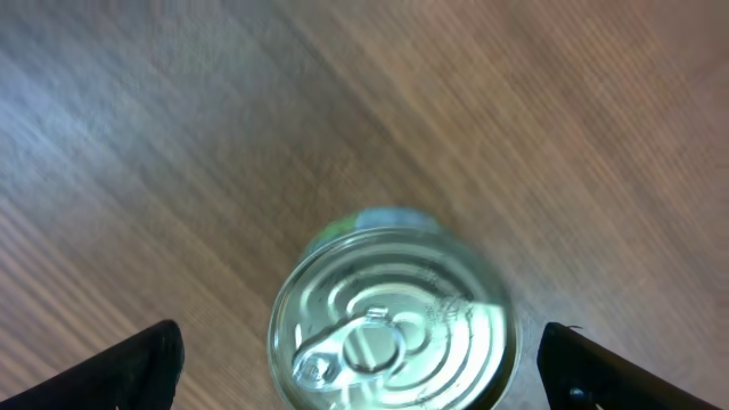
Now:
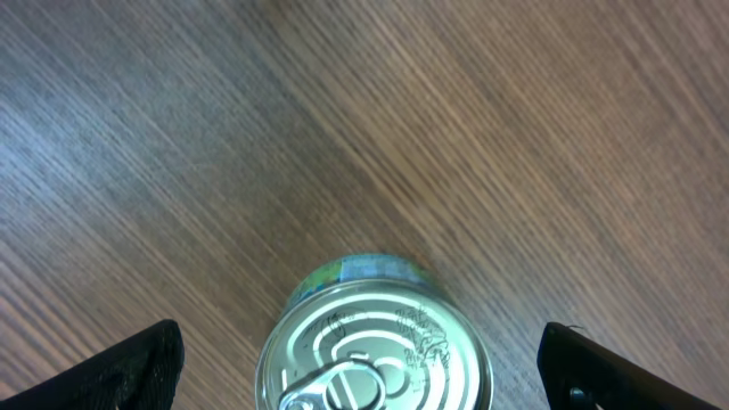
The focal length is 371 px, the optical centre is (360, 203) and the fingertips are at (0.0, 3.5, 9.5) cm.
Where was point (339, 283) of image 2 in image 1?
[356, 231]
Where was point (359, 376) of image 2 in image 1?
[376, 333]
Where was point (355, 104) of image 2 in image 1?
[372, 41]
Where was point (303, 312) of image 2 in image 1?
[317, 265]
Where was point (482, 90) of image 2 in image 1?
[513, 25]
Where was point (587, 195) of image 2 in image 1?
[625, 141]
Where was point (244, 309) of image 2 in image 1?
[255, 266]
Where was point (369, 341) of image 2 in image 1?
[387, 296]
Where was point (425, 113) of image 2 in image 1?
[449, 50]
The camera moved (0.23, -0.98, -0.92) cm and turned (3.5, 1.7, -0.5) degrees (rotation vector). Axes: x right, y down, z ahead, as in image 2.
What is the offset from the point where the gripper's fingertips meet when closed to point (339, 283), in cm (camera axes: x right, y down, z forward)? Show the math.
Match in image 1: (356, 231)
Lens distortion: small
Corrected for the turn = (356, 231) rotated by (-3.5, -1.7, 0.5) degrees = (345, 254)
Parallax in y = 254 − 283 = -29 px
Pixels from centre = 254 − 203 = 51 px
Depth = (focal length × move down − pixels from centre × move ahead) / parallax = (371 × (-0.98) − 51 × (-0.92)) / (-29) = (-363.58 − (-46.92)) / (-29) = -316.66 / (-29) = 10.9 cm
Right of the camera = (x − centre x) × depth / focal length = (339 − 360) × 10.9 / 371 = -0.6 cm
Down from the camera = (y − centre y) × depth / focal length = (283 − 203) × 10.9 / 371 = 2.4 cm
Offset = (right, down, depth) − fingertips = (-0.6, 2.4, 10.9) − (0.0, 3.5, 9.5) = (-0.6, -1.1, 1.4) cm
If I closed now, would that point be between the fingertips? no
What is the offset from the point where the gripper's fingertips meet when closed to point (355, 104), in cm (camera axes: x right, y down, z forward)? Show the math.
Match in image 1: (372, 41)
Lens distortion: small
Corrected for the turn = (372, 41) rotated by (-3.5, -1.7, 0.5) degrees = (362, 67)
Parallax in y = 67 − 104 = -37 px
Pixels from centre = 67 − 203 = -136 px
Depth = (focal length × move down − pixels from centre × move ahead) / parallax = (371 × (-0.98) − (-136) × (-0.92)) / (-37) = (-363.58 − 125.12) / (-37) = -488.7 / (-37) = 13.2 cm
Right of the camera = (x − centre x) × depth / focal length = (355 − 360) × 13.2 / 371 = -0.2 cm
Down from the camera = (y − centre y) × depth / focal length = (104 − 203) × 13.2 / 371 = -3.5 cm
Offset = (right, down, depth) − fingertips = (-0.2, -3.5, 13.2) − (0.0, 3.5, 9.5) = (-0.2, -7.0, 3.7) cm
If I closed now, would that point be between the fingertips? no
